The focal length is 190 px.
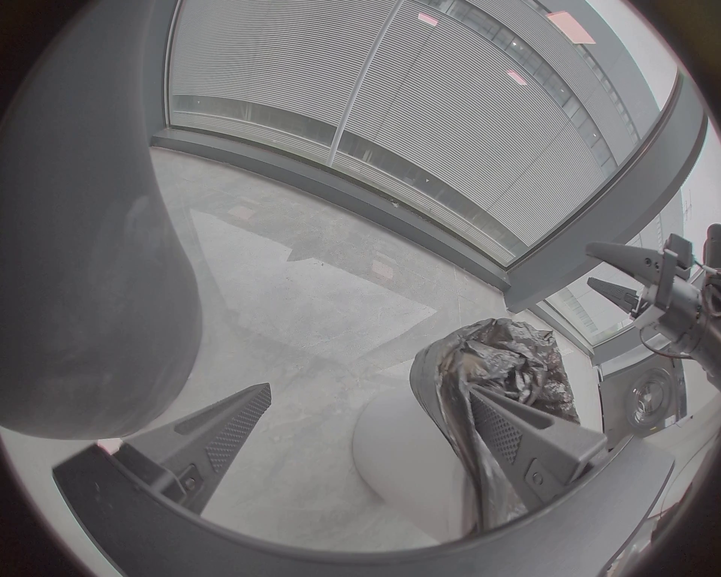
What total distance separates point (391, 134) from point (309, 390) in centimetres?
58.3

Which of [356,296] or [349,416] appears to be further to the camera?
[356,296]

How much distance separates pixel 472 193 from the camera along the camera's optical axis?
480mm

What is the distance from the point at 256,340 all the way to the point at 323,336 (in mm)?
108

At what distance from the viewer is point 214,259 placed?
302mm

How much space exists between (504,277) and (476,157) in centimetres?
42.7

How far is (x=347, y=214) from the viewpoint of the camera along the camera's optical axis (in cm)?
50.0

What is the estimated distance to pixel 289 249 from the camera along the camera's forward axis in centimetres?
37.7

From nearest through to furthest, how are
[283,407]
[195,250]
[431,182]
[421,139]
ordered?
[283,407] → [195,250] → [421,139] → [431,182]

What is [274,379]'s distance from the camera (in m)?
0.255

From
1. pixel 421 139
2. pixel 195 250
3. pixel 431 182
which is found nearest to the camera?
pixel 195 250

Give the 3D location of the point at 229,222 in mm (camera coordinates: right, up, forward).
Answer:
(-279, 144, 352)

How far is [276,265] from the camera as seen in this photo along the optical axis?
349 mm

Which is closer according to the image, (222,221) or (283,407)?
(283,407)

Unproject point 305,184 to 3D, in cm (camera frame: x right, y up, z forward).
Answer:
(-14.7, 28.2, 47.0)

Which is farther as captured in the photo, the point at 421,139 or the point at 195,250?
the point at 421,139

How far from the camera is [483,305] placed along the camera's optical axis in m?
0.546

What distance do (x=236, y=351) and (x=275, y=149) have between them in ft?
1.795

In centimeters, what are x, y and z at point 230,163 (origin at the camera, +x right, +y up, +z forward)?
(-37.3, 36.2, 43.1)

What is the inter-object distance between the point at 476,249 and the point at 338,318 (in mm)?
544

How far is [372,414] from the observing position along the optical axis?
278 millimetres

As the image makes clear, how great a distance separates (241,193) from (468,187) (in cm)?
60.3

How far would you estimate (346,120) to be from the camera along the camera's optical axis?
0.395 meters
